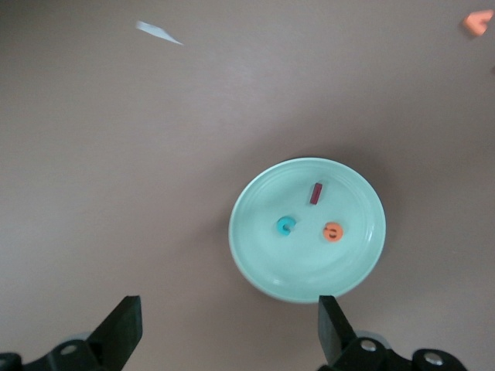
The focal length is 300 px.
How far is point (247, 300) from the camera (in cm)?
43.5
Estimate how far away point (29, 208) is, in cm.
41.5
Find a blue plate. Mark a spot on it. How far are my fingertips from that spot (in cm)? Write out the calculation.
Where the fingertips would meet: at (231, 302), depth ≈ 16.4 cm
Blue plate: at (296, 266), depth ≈ 41.1 cm
Forward = object depth − fingertip depth = 41.1 − 16.4 = 24.7 cm
Right of the fingertips ≈ 7.4 cm
Down from the fingertips ≈ 4.4 cm
Distance = √(forward² + right² + down²) = √(24.7² + 7.4² + 4.4²) = 26.2 cm
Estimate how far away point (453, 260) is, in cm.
40.6
